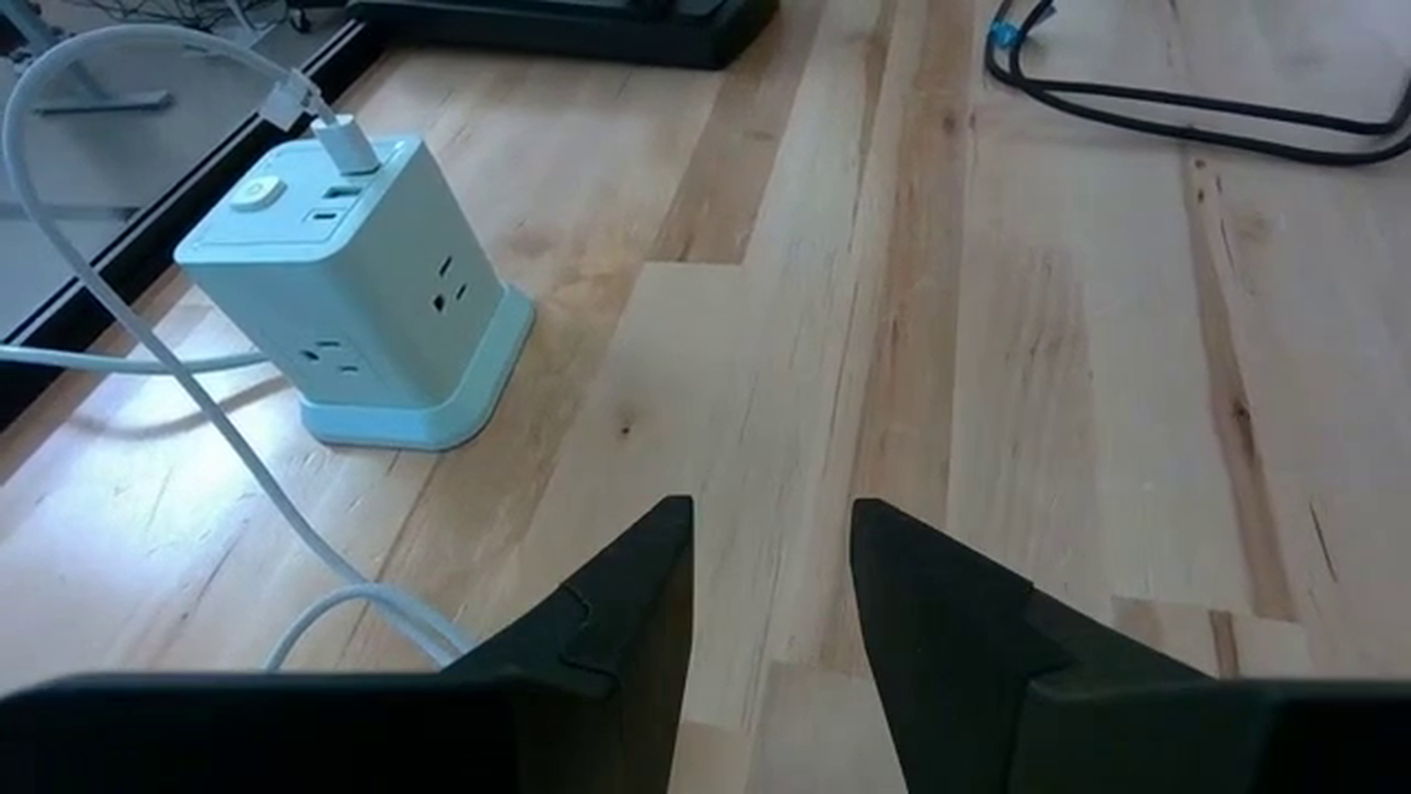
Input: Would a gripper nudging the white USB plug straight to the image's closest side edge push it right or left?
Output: left
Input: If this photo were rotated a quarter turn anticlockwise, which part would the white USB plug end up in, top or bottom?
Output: bottom
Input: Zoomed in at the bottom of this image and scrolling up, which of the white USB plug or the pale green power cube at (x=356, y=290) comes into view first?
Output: the pale green power cube
